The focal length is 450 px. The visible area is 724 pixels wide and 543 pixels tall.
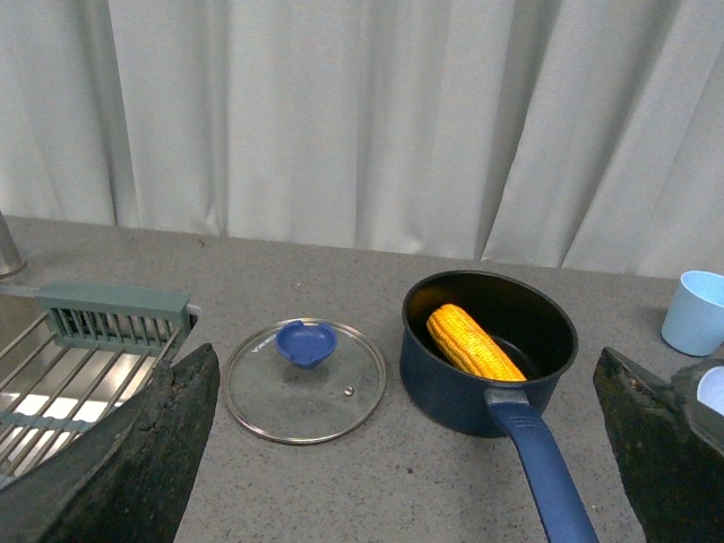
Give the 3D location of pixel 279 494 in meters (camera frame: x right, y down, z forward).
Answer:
(-0.067, 0.178, 0.370)

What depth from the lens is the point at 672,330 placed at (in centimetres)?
55.8

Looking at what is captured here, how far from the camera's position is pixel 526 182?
620mm

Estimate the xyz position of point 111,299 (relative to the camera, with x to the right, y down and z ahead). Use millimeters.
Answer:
(-323, 27, 580)

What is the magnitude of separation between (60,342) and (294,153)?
0.405 meters

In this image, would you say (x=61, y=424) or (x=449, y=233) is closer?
(x=61, y=424)

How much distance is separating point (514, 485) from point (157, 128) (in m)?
0.621

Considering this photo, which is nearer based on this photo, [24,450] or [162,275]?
[24,450]

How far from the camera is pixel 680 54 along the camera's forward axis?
516mm

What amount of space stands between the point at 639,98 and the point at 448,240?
0.987ft

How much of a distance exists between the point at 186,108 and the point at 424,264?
0.406m

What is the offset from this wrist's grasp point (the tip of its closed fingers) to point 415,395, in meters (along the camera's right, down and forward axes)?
(0.044, 0.098, 0.348)

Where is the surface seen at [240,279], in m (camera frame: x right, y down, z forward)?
(-0.169, 0.002, 0.631)

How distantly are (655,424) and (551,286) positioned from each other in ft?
2.060

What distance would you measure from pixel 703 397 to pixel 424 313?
0.303m

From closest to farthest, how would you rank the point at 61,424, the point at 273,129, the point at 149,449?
the point at 149,449 < the point at 61,424 < the point at 273,129

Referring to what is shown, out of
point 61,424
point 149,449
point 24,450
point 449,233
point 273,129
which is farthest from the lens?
point 449,233

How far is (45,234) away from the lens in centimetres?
70.7

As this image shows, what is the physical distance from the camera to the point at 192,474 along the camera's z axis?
0.287 ft

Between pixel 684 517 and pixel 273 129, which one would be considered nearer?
pixel 684 517

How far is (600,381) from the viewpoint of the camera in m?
0.096

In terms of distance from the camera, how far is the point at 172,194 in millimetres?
694

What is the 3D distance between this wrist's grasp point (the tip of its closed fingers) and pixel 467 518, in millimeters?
323

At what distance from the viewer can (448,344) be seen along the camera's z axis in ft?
1.516

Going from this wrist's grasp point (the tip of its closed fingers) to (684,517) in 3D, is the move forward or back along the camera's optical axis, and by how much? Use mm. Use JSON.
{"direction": "back", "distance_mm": 28}

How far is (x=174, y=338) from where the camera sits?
577 mm

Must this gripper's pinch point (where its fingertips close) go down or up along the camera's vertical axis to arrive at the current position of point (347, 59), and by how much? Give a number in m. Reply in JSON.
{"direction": "up", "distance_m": 0.293}
